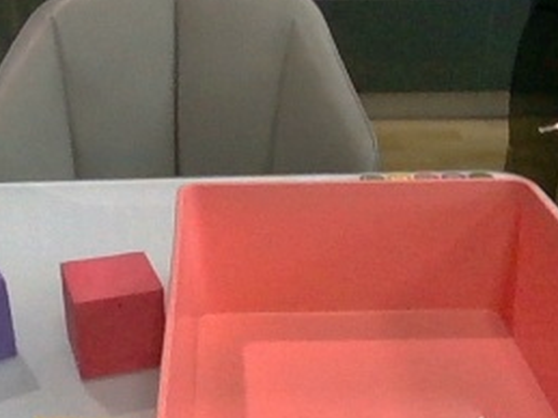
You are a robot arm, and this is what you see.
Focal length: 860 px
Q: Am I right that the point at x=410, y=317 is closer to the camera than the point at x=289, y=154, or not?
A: yes
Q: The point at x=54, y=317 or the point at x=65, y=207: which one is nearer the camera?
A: Looks like the point at x=54, y=317.
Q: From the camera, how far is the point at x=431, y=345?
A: Estimated at 23.7 inches.
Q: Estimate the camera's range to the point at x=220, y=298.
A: Roughly 24.8 inches from the viewpoint.
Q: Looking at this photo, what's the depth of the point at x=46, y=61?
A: 40.6 inches.
